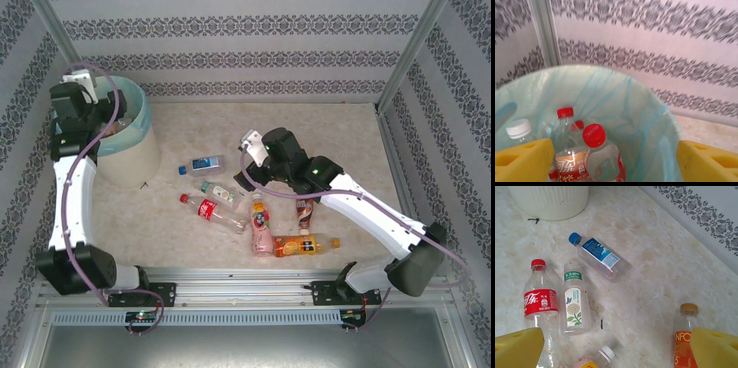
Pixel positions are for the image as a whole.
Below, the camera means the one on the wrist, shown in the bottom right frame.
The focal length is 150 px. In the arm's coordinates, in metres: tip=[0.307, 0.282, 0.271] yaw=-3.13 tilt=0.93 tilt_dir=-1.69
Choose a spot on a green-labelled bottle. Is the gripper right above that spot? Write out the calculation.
Green-labelled bottle: at (574, 303)
Spot straight below the gripper: (596, 348)
Gap right in the picture ≈ -0.052 m
Gap up in the picture ≈ 0.079 m
Picture right, in the arm's axes = (cos(yaw), sin(yaw)) = (cos(-3.13), sin(-3.13)) = (-1.000, -0.012)
Picture up, in the arm's axes = (-sin(yaw), cos(yaw)) = (0.012, -1.000)
Move = gap right · picture right + gap up · picture up = -0.052 · (-1.000, -0.012) + 0.079 · (0.012, -1.000) = (0.053, -0.078) m
Target = tip + move = (0.307, 0.282) + (0.053, -0.078) = (0.360, 0.204) m
Length of the move = √(0.053² + (-0.078)²) = 0.094 m
Lined up (within 0.02 m)? 0.094 ≥ 0.02, so no
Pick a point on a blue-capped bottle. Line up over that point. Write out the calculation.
Blue-capped bottle: at (598, 255)
Spot straight below the gripper: (596, 348)
Gap right in the picture ≈ -0.010 m
Gap up in the picture ≈ 0.200 m
Picture right, in the arm's axes = (cos(yaw), sin(yaw)) = (cos(-3.13), sin(-3.13)) = (-1.000, -0.012)
Picture up, in the arm's axes = (-sin(yaw), cos(yaw)) = (0.012, -1.000)
Move = gap right · picture right + gap up · picture up = -0.010 · (-1.000, -0.012) + 0.200 · (0.012, -1.000) = (0.012, -0.200) m
Target = tip + move = (0.307, 0.282) + (0.012, -0.200) = (0.319, 0.082) m
Length of the move = √(0.012² + (-0.200)²) = 0.200 m
Lined up before moving (within 0.02 m)? 0.200 ≥ 0.02, so no
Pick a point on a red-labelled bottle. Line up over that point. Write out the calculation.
Red-labelled bottle: at (540, 303)
Spot straight below the gripper: (596, 348)
Gap right in the picture ≈ -0.114 m
Gap up in the picture ≈ 0.074 m
Picture right, in the arm's axes = (cos(yaw), sin(yaw)) = (cos(-3.13), sin(-3.13)) = (-1.000, -0.012)
Picture up, in the arm's axes = (-sin(yaw), cos(yaw)) = (0.012, -1.000)
Move = gap right · picture right + gap up · picture up = -0.114 · (-1.000, -0.012) + 0.074 · (0.012, -1.000) = (0.115, -0.073) m
Target = tip + move = (0.307, 0.282) + (0.115, -0.073) = (0.422, 0.209) m
Length of the move = √(0.115² + (-0.073)²) = 0.136 m
Lined up before moving (within 0.02 m)? 0.136 ≥ 0.02, so no
